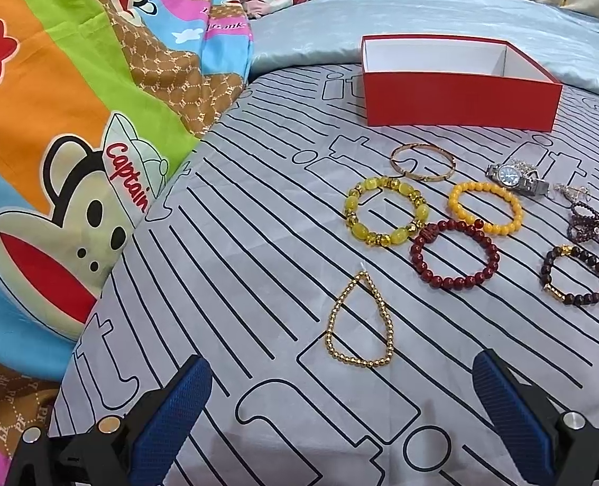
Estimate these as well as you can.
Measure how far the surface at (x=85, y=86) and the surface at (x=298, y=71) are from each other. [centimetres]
35.6 cm.

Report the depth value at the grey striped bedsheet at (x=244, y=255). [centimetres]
25.2 cm.

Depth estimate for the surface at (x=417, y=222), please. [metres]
0.232 m.

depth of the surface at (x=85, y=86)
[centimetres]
25.3 cm.

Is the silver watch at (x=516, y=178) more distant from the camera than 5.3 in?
Yes.

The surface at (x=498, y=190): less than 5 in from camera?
No.

